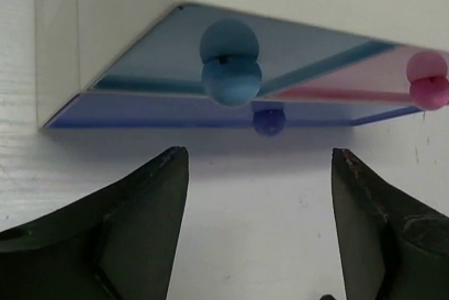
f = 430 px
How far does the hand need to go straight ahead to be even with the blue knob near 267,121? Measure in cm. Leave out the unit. 6.6
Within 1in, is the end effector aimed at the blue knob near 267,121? no
